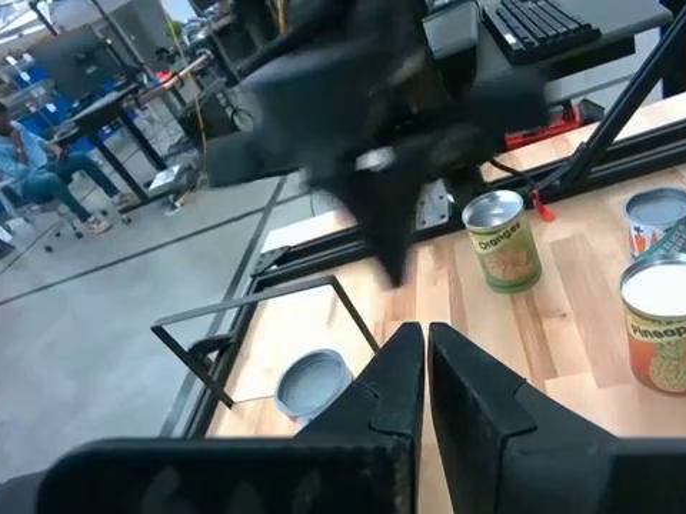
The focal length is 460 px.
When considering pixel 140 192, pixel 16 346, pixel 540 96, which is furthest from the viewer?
pixel 140 192

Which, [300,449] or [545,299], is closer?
[300,449]

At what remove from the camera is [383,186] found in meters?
0.241

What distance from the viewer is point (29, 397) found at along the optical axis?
284.6cm

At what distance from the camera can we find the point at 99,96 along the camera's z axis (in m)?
4.018

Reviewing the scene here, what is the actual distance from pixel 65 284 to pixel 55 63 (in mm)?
1767

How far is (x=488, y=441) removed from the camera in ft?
0.199

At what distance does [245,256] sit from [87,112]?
2.060m

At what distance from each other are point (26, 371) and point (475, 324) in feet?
11.282

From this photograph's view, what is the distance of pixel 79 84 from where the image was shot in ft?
12.815

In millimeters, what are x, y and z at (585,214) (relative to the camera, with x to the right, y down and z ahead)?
(314, -55, 572)

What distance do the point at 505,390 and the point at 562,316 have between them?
45.3cm

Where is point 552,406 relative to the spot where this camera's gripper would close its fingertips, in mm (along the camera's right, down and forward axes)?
(10, 1, -44)

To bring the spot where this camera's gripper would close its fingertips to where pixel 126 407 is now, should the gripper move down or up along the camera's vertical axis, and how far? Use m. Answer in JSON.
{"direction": "down", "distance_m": 0.714}

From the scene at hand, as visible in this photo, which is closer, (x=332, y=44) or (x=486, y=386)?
(x=486, y=386)

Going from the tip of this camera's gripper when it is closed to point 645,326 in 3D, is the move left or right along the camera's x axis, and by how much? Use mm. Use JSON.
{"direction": "right", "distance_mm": 206}

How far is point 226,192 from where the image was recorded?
415.8 cm

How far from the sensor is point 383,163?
0.238 metres

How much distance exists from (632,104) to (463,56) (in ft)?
1.561

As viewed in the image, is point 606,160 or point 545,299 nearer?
point 545,299

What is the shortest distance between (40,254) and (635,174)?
5.780 metres

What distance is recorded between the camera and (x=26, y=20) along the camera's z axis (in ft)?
14.505

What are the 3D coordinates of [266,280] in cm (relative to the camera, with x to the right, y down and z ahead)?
(-12.4, 3.9, 78.0)

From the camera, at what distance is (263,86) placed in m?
0.191

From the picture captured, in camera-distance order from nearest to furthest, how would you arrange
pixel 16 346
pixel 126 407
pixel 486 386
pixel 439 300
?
pixel 486 386
pixel 439 300
pixel 126 407
pixel 16 346

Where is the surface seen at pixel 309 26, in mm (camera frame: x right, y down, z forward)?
(-15, -109, 221)

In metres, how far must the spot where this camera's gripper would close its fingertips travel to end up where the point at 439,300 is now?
0.481
